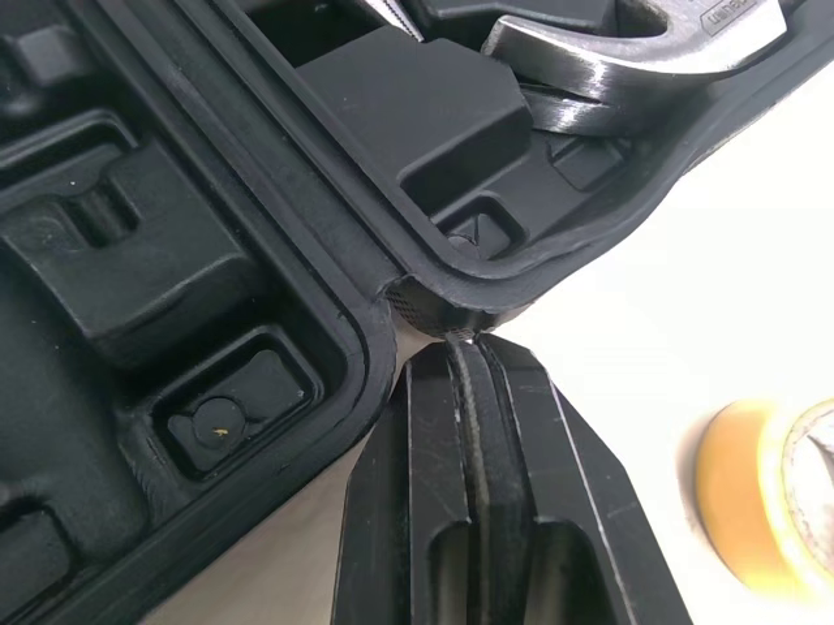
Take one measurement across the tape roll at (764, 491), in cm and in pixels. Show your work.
True size ≈ 4.1 cm
Edges: (764, 402), (764, 591)
Size in the image = 591 - 402 = 189 px
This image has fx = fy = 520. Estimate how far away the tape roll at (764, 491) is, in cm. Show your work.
Depth = focal length · true size / size in the image = 520 · 4.1 / 189 = 11.3 cm
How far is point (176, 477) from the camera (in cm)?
9.1
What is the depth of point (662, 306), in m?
0.134
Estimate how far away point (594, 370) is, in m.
0.124
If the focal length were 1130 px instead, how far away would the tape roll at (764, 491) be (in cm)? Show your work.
Depth = focal length · true size / size in the image = 1130 · 4.1 / 189 = 24.5 cm
